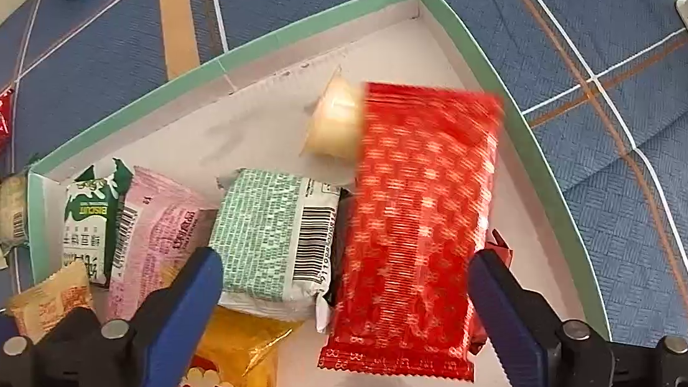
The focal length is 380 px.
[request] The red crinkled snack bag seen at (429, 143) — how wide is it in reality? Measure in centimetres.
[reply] Looks like 5.2 centimeters.
